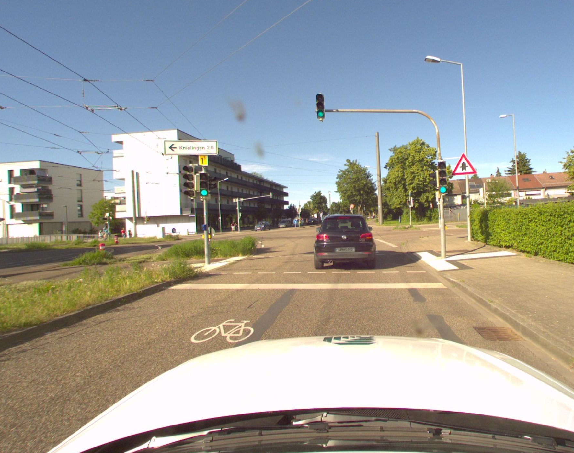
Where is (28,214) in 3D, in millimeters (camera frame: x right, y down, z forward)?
(-40592, -2151, 59504)

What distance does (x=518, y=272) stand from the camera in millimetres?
6451

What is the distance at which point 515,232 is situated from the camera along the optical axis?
9.37 m

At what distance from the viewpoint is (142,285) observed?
294 inches

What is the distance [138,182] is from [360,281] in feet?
175

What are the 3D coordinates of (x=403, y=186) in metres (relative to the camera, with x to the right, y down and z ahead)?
(14.81, -4.94, 37.61)

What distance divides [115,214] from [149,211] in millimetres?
5676

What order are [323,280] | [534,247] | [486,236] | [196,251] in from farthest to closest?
1. [196,251]
2. [486,236]
3. [534,247]
4. [323,280]

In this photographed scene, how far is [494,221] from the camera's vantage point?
10.7 m

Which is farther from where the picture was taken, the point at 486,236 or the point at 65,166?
the point at 65,166

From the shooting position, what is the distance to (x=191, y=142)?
1146cm

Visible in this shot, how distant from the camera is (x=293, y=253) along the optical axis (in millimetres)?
14040

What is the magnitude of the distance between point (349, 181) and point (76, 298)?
54.8 meters

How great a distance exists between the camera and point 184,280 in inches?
337

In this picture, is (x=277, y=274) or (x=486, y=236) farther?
(x=486, y=236)

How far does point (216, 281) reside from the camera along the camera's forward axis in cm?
820

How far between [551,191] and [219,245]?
63.1m

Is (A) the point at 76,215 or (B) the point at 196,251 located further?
(A) the point at 76,215

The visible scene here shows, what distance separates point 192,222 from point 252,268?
46.0m

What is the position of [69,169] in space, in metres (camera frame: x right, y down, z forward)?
(-38.29, -10.45, 65.20)

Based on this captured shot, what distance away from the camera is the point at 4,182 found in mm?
61856

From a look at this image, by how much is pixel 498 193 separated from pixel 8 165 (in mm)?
80842

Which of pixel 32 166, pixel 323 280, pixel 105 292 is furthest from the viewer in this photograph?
pixel 32 166
